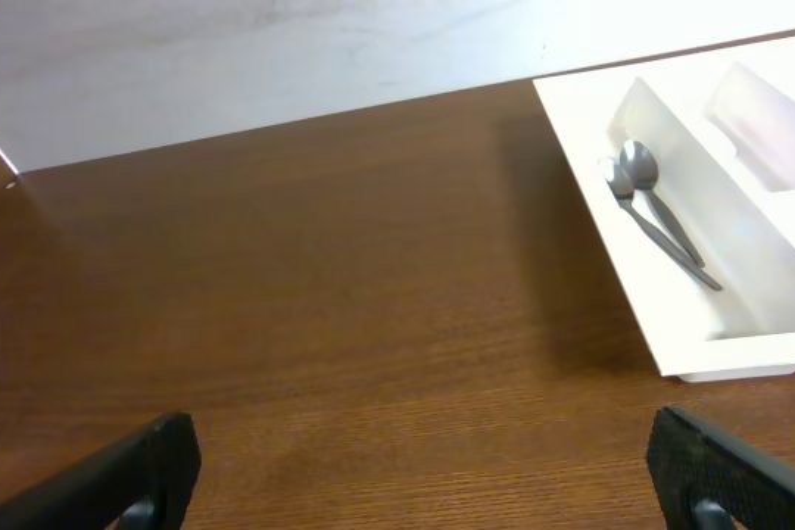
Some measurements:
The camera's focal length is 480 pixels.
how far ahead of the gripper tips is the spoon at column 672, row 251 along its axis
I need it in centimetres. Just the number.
22.2
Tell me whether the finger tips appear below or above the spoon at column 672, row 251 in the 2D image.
below
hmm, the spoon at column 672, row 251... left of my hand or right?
right
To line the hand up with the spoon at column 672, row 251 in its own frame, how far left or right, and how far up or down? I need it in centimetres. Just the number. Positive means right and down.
16.5, 6.0
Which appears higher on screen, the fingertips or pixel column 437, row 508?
the fingertips
